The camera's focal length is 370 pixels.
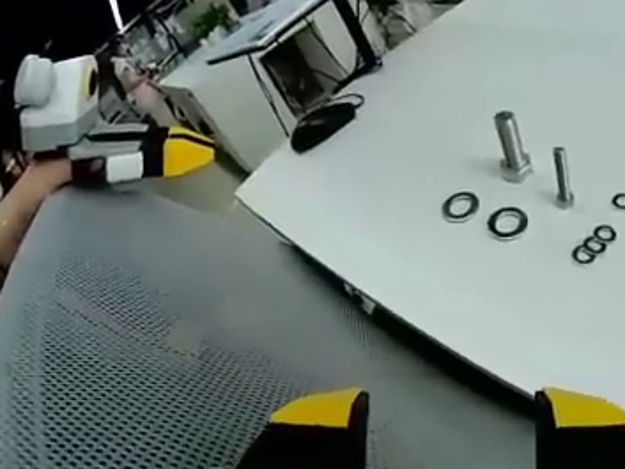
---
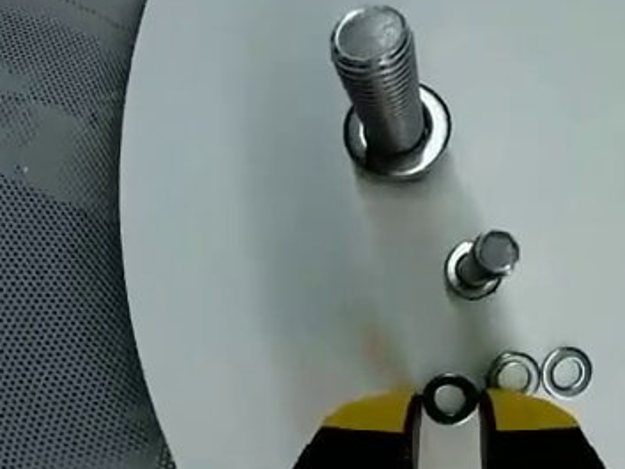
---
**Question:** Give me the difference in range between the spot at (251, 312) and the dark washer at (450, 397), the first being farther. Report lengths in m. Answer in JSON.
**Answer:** {"result_m": 0.03}

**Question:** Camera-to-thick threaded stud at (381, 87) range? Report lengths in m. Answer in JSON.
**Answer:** {"result_m": 0.08}

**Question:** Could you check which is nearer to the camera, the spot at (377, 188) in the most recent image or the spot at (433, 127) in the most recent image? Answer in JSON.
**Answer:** {"result": "spot at (433, 127) in the most recent image"}

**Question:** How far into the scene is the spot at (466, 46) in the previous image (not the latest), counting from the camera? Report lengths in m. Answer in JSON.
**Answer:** {"result_m": 0.54}

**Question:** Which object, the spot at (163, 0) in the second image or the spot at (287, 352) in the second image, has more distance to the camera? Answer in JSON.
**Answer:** {"result": "spot at (163, 0) in the second image"}

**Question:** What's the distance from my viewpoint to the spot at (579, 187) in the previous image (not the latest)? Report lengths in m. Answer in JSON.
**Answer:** {"result_m": 0.27}

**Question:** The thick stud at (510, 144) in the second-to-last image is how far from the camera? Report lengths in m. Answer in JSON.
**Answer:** {"result_m": 0.29}

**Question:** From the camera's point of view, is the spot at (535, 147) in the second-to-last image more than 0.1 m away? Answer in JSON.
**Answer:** {"result": true}

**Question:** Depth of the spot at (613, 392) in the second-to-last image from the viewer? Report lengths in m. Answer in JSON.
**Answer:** {"result_m": 0.16}

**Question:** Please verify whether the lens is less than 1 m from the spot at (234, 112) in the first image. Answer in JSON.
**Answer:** {"result": false}

